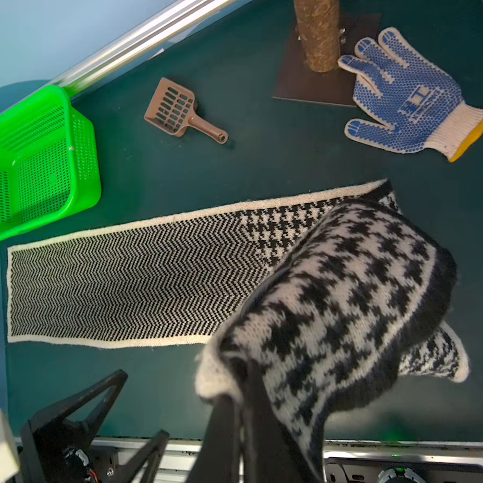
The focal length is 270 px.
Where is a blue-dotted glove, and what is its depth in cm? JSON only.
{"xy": [406, 93], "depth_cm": 39.7}
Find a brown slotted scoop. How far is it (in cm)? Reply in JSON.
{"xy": [170, 114], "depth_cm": 55.0}
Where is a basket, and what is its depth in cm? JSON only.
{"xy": [30, 166], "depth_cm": 71.1}
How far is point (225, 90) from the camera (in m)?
0.522
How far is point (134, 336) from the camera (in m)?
0.557
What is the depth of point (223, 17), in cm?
53.5
